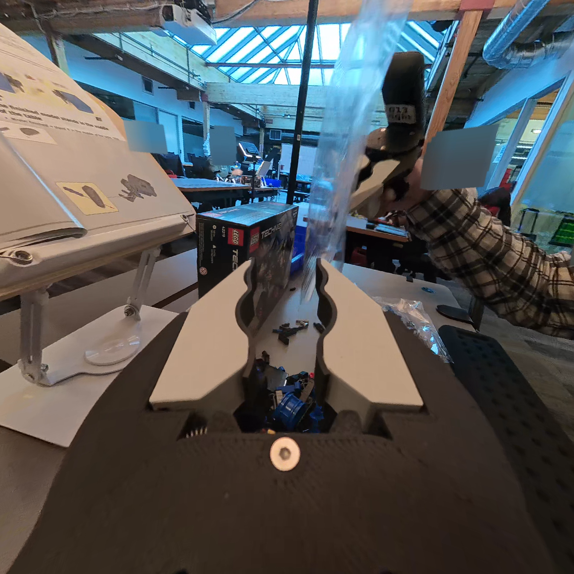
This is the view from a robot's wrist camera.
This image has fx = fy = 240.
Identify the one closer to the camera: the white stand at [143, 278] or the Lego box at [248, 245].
The Lego box, I think.
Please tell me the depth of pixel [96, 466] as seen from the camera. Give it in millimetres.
Maybe 51 millimetres.
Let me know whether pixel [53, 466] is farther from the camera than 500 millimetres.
no
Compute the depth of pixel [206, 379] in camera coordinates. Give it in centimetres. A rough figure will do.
7 centimetres.
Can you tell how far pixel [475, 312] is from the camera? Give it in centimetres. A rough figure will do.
58 centimetres.
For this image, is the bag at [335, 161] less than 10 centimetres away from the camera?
no
